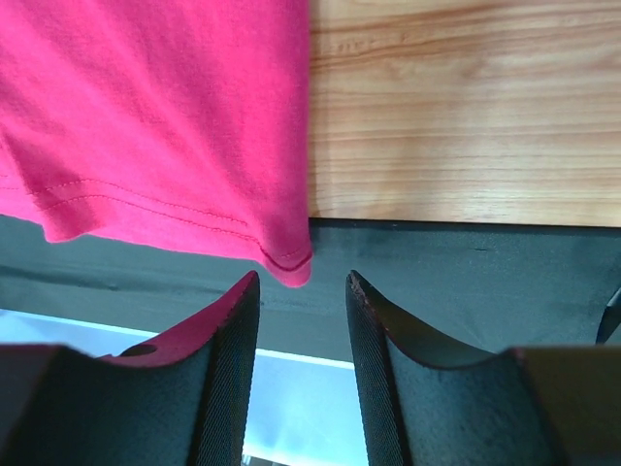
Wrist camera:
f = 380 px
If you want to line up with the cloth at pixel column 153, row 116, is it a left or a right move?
left
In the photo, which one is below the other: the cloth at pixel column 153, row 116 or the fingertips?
the fingertips
